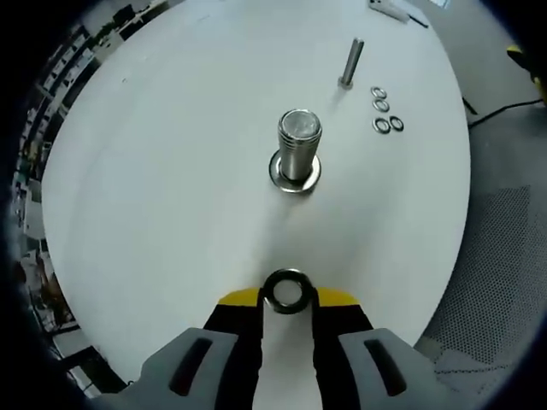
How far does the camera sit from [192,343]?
5.0 centimetres

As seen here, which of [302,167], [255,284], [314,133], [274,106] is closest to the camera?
[314,133]

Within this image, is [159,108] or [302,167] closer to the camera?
[302,167]

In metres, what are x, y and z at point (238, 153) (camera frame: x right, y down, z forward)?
(-0.040, -0.046, 0.145)

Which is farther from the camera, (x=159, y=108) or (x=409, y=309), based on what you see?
(x=159, y=108)

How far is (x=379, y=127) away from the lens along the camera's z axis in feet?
0.48

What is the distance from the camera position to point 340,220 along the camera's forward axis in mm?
135

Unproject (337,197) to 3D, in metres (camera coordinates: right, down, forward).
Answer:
(0.041, -0.008, 0.138)

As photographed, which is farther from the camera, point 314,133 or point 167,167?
point 167,167

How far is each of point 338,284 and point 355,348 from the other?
0.08m

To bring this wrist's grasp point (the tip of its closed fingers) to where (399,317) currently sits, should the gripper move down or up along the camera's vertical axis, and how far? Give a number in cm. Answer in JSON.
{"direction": "down", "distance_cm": 5.2}

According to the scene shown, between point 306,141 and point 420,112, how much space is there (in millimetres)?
193

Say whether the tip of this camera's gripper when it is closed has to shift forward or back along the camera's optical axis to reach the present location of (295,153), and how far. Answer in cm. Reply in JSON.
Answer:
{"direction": "back", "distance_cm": 3.6}

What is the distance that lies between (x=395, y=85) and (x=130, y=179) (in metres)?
0.33

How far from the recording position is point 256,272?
0.429ft

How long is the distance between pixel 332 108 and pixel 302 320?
19.0cm

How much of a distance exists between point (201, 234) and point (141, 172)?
103mm

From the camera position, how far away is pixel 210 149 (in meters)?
0.15

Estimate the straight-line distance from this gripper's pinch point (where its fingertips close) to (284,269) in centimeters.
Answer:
0.7

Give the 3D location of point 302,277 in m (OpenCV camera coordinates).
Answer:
(0.013, 0.051, 0.125)

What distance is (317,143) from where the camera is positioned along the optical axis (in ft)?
0.27

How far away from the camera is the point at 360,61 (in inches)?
6.45

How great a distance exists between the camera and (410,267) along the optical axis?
0.419 feet

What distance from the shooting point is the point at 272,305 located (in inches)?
4.77

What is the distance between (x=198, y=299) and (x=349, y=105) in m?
0.23

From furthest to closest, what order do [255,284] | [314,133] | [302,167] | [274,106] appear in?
[274,106] → [255,284] → [302,167] → [314,133]

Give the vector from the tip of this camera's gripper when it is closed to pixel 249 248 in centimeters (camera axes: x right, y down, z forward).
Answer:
(-2.5, -2.0, 0.9)
